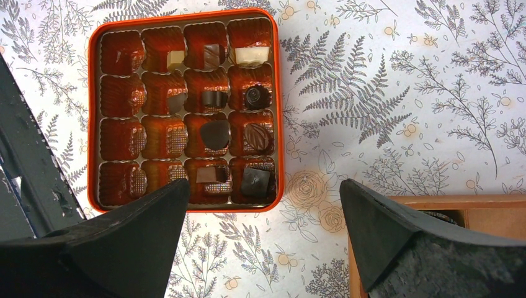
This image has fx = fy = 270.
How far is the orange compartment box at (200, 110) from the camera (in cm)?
26.0
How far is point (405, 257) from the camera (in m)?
0.081
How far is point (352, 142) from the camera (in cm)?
28.2
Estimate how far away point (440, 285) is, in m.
0.065
